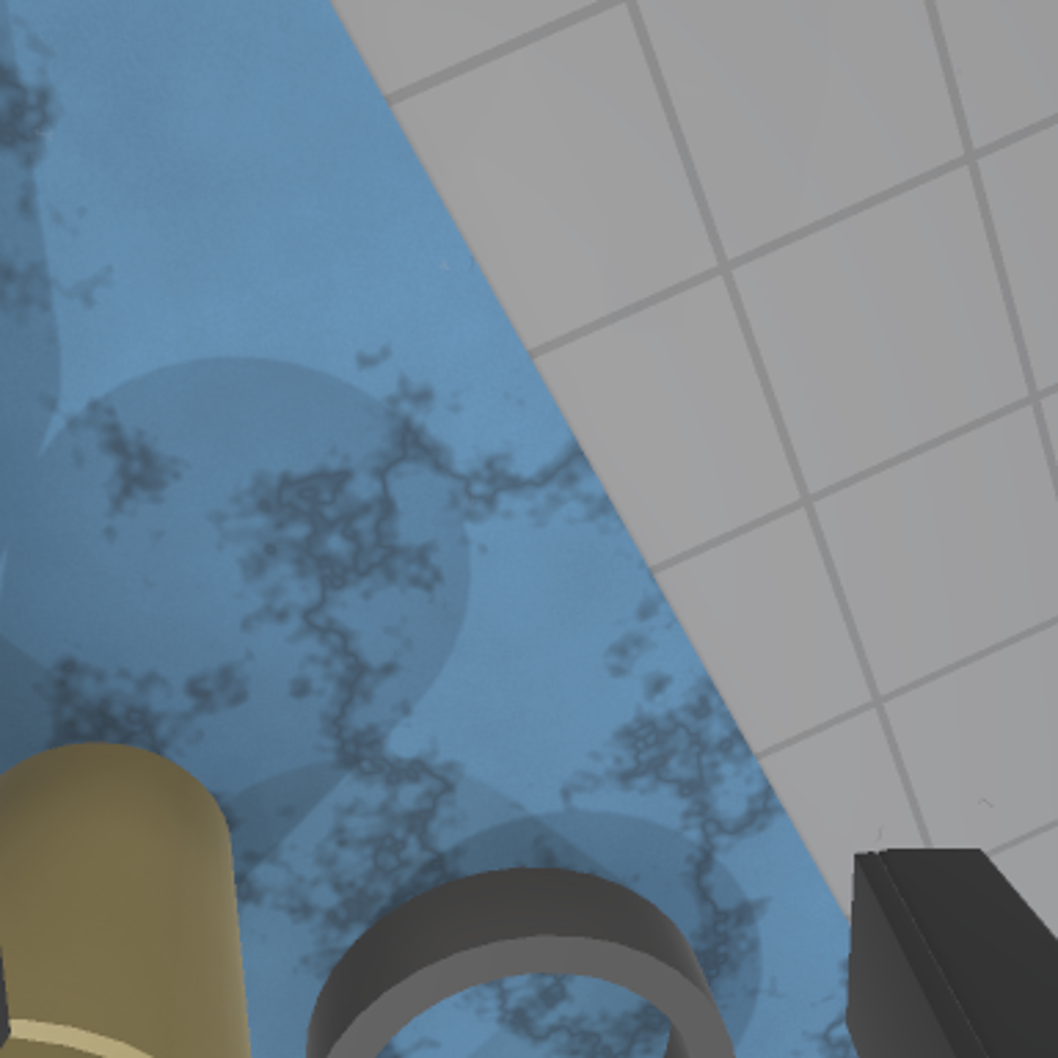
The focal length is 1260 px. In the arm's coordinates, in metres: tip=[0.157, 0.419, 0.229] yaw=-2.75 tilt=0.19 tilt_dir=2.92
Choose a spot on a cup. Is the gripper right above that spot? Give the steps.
Cup: at (111, 907)
Going straight down, the gripper lands at: (370, 449)
Gap right in the picture ≈ -0.045 m
Gap up in the picture ≈ -0.053 m
Picture right, in the arm's axes = (cos(yaw), sin(yaw)) = (cos(-2.75), sin(-2.75)) = (-0.924, -0.382)
Picture up, in the arm's axes = (-sin(yaw), cos(yaw)) = (0.382, -0.924)
Move = gap right * picture right + gap up * picture up = -0.045 * (-0.924, -0.382) + (-0.053) * (0.382, -0.924) = (0.021, 0.066) m
Target = tip + move = (0.157, 0.419) + (0.021, 0.066) = (0.178, 0.485) m
Length of the move = sqrt(0.021^2 + 0.066^2) = 0.069 m
Lined up (within 0.02 m)? 0.069 >= 0.02, so no
